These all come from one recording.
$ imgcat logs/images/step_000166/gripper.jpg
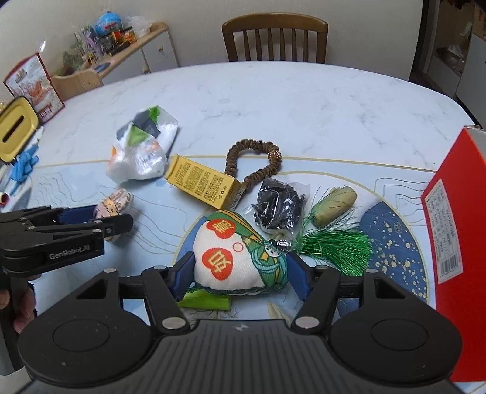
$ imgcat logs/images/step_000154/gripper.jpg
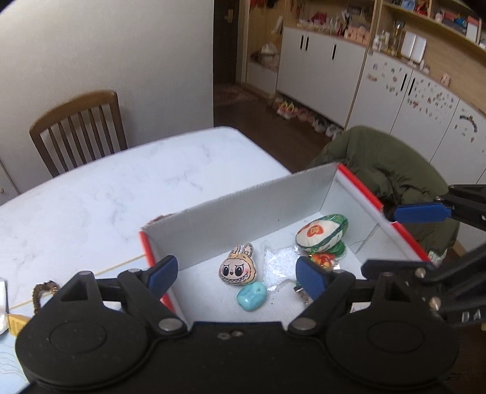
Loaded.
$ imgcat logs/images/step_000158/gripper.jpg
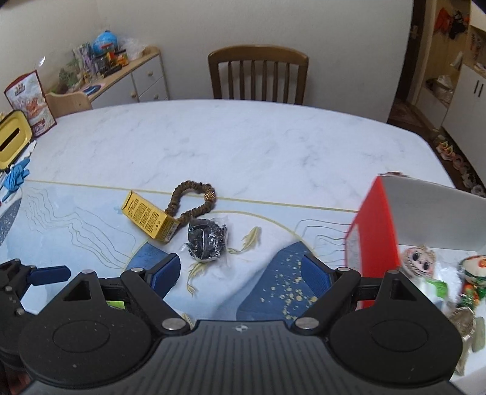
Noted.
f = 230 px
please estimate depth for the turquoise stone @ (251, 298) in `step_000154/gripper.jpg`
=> I'd say 254 millimeters.
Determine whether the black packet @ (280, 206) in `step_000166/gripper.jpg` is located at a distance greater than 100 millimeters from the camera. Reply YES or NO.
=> YES
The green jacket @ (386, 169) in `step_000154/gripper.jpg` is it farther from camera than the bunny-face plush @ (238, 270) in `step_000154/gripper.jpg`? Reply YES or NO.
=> YES
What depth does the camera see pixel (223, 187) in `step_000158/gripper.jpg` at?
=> I'd estimate 324 millimeters.
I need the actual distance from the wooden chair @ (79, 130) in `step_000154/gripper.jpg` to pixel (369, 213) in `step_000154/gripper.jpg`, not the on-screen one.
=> roughly 1146 millimeters
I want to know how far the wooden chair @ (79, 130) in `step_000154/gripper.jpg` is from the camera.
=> I'd say 830 millimeters.
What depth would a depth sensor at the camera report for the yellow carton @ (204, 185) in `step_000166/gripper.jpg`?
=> I'd say 207 millimeters.
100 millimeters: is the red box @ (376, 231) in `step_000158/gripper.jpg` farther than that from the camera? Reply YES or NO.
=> YES
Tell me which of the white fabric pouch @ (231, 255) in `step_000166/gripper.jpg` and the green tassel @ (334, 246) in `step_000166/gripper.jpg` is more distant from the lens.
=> The green tassel is the farther one.
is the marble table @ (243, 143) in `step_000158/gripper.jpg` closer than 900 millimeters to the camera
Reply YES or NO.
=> YES
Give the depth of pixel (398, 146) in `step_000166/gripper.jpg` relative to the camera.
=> It's roughly 252 millimeters from the lens.
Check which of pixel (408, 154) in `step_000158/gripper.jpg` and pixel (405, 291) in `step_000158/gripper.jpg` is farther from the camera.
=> That would be pixel (408, 154) in `step_000158/gripper.jpg`.
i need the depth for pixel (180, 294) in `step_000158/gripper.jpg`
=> About 226 millimeters from the camera.
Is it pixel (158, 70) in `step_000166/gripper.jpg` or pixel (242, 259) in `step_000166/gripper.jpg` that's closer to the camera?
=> That's pixel (242, 259) in `step_000166/gripper.jpg`.
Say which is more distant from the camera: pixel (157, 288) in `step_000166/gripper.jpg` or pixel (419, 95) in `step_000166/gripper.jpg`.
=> It's pixel (419, 95) in `step_000166/gripper.jpg`.
